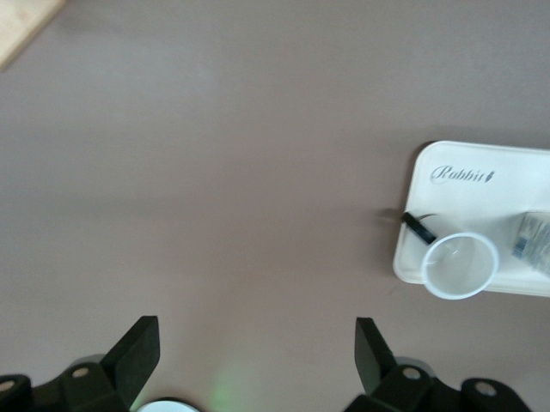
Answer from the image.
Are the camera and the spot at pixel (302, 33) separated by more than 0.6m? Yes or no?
no
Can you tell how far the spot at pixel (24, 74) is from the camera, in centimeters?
46.2cm
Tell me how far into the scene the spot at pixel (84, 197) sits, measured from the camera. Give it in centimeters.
51.5cm
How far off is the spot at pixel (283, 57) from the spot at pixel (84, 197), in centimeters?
36.6cm
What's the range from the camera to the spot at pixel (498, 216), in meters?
0.492m
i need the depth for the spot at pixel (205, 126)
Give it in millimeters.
472mm
